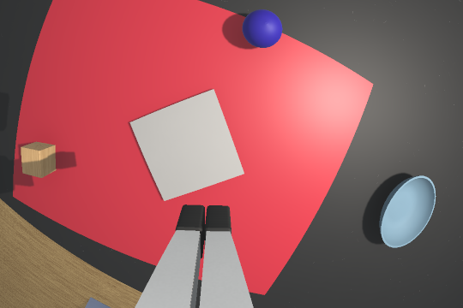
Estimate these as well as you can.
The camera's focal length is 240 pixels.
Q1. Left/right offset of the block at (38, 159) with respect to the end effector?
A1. 22.1 cm to the left, roughly.

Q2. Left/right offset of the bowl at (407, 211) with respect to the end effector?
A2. 31.6 cm to the right, roughly.

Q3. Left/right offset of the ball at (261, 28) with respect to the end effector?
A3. 4.7 cm to the right, roughly.

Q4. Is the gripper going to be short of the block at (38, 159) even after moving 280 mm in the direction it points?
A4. no

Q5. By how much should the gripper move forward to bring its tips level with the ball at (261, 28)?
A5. 14.8 cm in the pointing direction.

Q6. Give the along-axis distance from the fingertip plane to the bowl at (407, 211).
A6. 18.5 cm forward.

